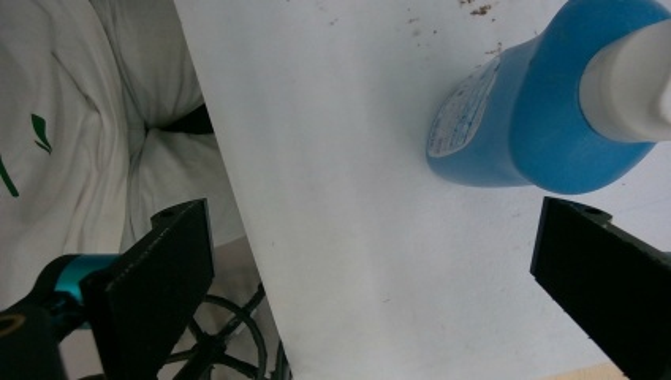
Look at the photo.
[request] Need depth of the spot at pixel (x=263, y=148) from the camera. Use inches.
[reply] The camera is 11.5 inches from the spot at pixel (x=263, y=148).
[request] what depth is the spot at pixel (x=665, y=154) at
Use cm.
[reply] About 27.6 centimeters from the camera.
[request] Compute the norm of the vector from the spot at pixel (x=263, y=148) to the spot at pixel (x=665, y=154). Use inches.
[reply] roughly 12.9 inches
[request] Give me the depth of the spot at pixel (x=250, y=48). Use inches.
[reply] Looks like 11.3 inches.
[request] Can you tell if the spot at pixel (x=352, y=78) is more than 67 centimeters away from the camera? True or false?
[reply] False
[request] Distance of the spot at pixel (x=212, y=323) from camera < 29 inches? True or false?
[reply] False
